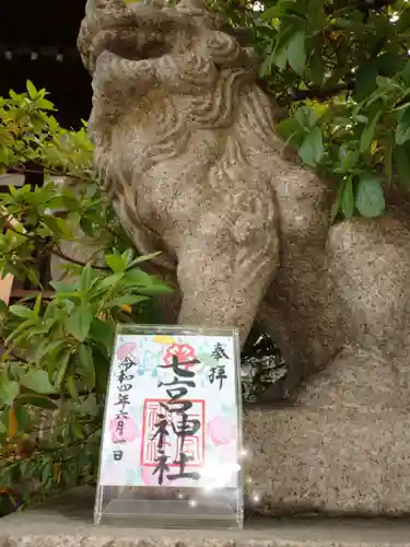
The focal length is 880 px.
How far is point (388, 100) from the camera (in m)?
0.916
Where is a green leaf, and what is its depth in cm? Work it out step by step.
Location: (86, 365)
Endpoints: (82, 344), (91, 390)
Apparent size = √((91 - 82)² + (390 - 344)²) = 47 px
Real size ≈ 4.4 cm
Depth = focal length · real size / apparent size = 880 · 4.4 / 47 = 82.4 cm
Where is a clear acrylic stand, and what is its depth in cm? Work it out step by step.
Location: (147, 426)
Endpoints: (166, 526), (179, 327)
Apparent size = √((179 - 166)² + (526 - 327)²) = 199 px
Real size ≈ 17.3 cm
Depth = focal length · real size / apparent size = 880 · 17.3 / 199 = 76.5 cm
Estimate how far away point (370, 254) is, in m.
0.950
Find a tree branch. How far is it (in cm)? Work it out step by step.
Location: (318, 93)
Endpoints: (280, 101), (353, 86)
Apparent size = √((353 - 280)² + (101 - 86)²) = 75 px
Real size ≈ 11.3 cm
Depth = focal length · real size / apparent size = 880 · 11.3 / 75 = 132.6 cm
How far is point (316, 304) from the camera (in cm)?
99.6
